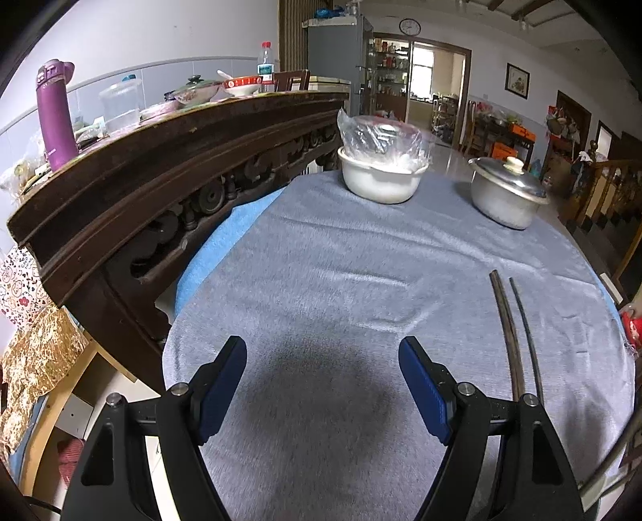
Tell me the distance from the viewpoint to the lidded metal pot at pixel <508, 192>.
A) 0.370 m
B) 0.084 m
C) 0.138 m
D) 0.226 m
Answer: A) 0.370 m
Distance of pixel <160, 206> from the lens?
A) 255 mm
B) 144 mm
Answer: A) 255 mm
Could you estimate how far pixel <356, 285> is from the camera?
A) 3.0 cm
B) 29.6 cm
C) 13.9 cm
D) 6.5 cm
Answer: B) 29.6 cm
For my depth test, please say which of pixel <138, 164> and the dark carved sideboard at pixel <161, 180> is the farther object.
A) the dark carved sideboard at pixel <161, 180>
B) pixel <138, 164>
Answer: A) the dark carved sideboard at pixel <161, 180>
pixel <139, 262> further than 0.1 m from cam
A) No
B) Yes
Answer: B) Yes
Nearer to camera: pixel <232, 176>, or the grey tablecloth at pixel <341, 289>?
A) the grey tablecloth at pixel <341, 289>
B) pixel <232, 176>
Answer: A) the grey tablecloth at pixel <341, 289>
